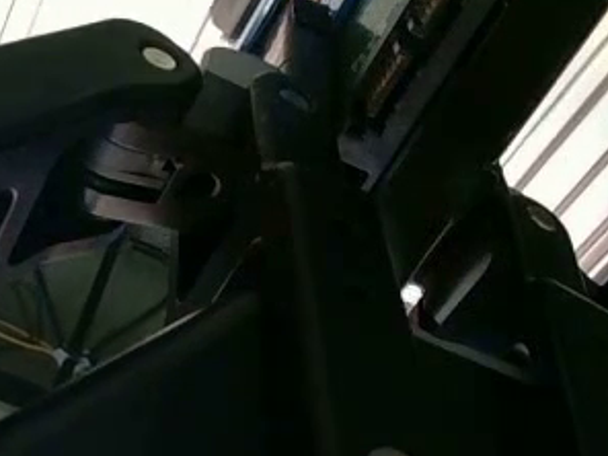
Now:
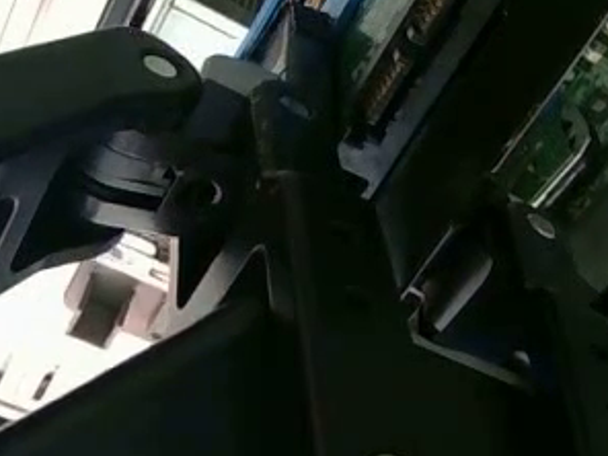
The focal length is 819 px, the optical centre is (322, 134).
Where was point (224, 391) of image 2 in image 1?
on the gripper
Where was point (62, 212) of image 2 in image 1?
on the gripper
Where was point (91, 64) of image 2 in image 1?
on the gripper
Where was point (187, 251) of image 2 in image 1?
on the gripper
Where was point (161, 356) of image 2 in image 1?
on the gripper
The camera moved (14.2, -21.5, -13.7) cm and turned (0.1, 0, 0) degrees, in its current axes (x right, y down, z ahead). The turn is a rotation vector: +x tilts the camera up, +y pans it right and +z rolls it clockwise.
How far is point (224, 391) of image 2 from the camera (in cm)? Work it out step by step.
In image 1: it moves with the camera, so can't triangulate
Depth by eye ≈ 7.3 cm
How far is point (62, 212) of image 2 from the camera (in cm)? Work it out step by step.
In image 1: it moves with the camera, so can't triangulate
Depth by eye ≈ 10.2 cm
